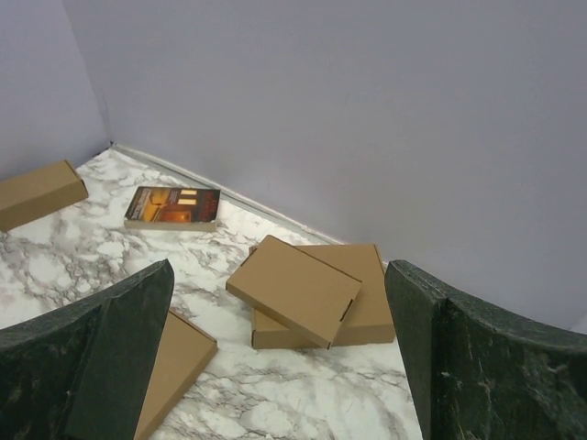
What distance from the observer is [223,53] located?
0.67m

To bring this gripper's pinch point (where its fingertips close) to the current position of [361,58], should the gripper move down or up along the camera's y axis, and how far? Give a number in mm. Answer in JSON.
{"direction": "up", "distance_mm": 274}

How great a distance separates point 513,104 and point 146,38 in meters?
0.69

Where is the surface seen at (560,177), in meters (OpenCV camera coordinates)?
(0.397, -0.066, 0.533)

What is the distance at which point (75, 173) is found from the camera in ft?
2.68

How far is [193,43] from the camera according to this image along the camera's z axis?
689 millimetres

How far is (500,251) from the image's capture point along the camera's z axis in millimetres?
660

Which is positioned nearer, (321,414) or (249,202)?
(321,414)

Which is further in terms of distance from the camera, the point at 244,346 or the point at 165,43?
the point at 165,43

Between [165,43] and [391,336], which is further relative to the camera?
[165,43]

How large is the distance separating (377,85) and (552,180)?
11.95 inches

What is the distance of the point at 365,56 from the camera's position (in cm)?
55.8

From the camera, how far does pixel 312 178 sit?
76.1 cm

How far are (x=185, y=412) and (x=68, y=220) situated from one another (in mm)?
506

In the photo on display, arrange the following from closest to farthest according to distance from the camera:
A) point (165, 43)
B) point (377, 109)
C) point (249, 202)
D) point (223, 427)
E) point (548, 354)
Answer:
point (548, 354) < point (223, 427) < point (377, 109) < point (165, 43) < point (249, 202)

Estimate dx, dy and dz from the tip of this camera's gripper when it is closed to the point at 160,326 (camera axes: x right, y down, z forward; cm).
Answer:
(-4.4, 2.1, -1.4)

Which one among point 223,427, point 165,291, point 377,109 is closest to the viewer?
point 165,291

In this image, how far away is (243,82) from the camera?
691mm

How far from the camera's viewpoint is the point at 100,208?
0.82 m

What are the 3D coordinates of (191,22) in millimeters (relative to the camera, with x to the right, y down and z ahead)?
(-193, -369, 663)

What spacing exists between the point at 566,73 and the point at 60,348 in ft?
1.94

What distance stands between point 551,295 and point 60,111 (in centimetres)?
113.7

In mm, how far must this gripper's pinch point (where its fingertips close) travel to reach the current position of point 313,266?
511

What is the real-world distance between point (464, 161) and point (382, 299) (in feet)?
0.90

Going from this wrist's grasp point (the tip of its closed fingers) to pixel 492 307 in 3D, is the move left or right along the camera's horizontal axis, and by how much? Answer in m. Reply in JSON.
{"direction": "right", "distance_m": 0.057}

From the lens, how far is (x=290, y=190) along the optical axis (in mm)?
811

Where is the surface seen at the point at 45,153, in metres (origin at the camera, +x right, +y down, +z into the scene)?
(-0.605, -0.165, 0.865)
